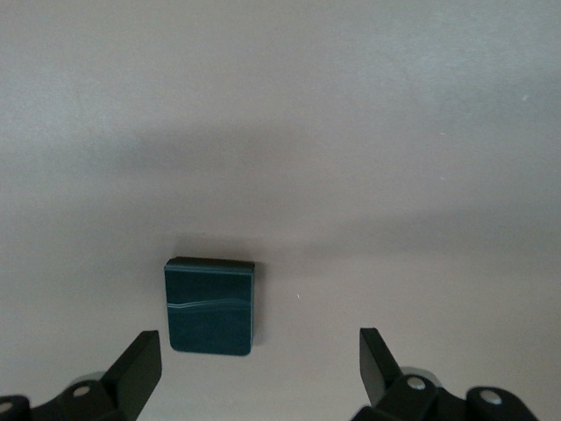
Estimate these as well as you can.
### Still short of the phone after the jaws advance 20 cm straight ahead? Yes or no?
no

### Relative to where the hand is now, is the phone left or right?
left

